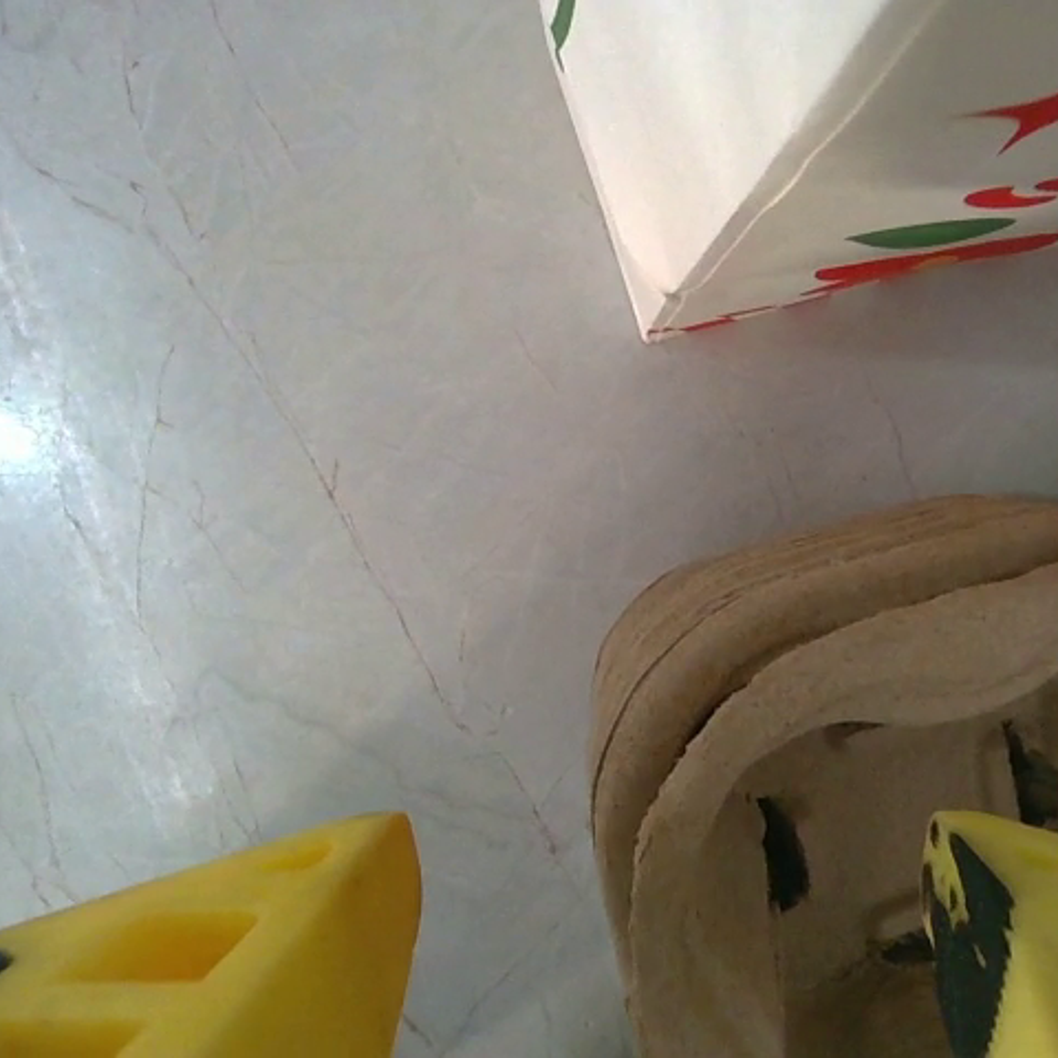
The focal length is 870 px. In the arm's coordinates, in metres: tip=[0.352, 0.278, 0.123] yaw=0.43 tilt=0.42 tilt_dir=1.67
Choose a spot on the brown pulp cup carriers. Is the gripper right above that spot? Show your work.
Brown pulp cup carriers: pixel (845, 662)
Where the gripper would land: (664, 837)
Offset right in the image ≈ 0.020 m
Offset up in the image ≈ 0.020 m
Image right, in the arm's axes = (cos(yaw), sin(yaw)) = (cos(0.43), sin(0.43)) = (0.909, 0.417)
Image up, in the arm's axes = (-sin(yaw), cos(yaw)) = (-0.417, 0.909)
Move = offset right * image right + offset up * image up = 0.020 * (0.909, 0.417) + 0.020 * (-0.417, 0.909) = (0.010, 0.027) m
Goal = tip + move = (0.352, 0.278) + (0.010, 0.027) = (0.362, 0.305) m
Distance to move = sqrt(0.010^2 + 0.027^2) = 0.029 m
Lined up (within 0.02 m)? 0.029 >= 0.02, so no
